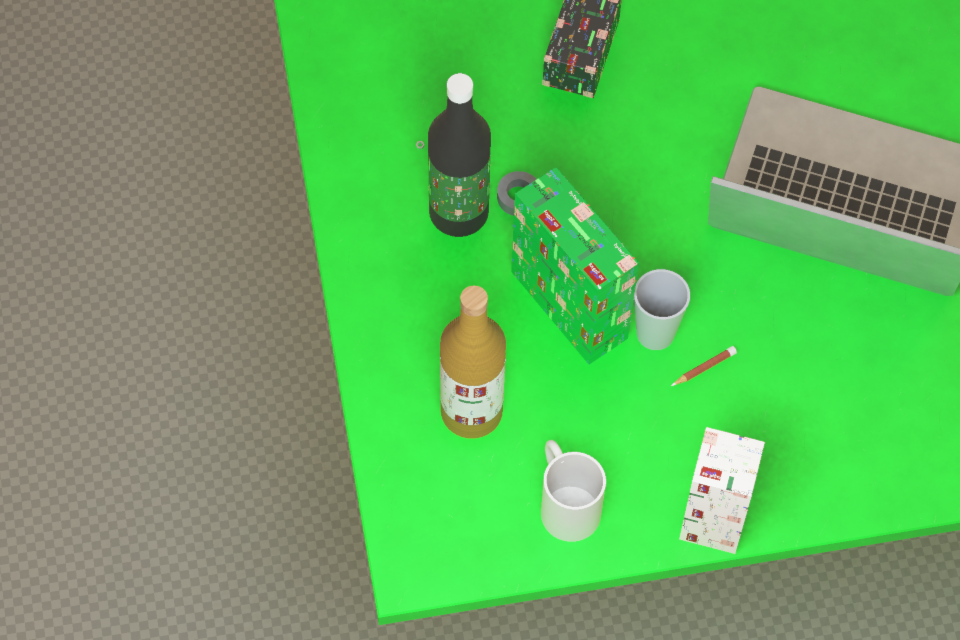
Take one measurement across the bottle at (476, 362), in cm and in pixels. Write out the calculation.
Real size ≈ 7.4 cm
Edges: (440, 362), (504, 362)
Apparent size = 504 − 440 = 64 px
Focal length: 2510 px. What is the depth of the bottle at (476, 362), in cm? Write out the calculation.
Distance = focal length × real size / apparent size = 2510 × 7.4 / 64 = 290.2 cm
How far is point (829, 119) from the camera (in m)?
3.230
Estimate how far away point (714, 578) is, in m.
3.914
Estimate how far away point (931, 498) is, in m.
3.009
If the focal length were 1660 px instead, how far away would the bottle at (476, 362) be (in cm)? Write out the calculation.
Distance = focal length × real size / apparent size = 1660 × 7.4 / 64 = 191.9 cm
